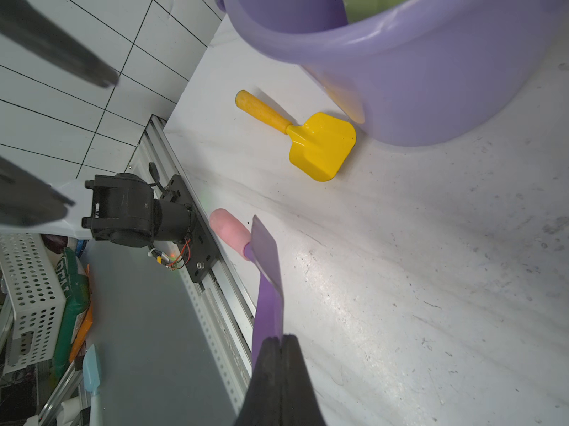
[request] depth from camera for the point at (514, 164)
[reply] About 199 millimeters from the camera.
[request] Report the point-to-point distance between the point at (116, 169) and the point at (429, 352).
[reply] It's about 703 millimeters.
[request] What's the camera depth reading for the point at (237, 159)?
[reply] Roughly 385 millimeters.
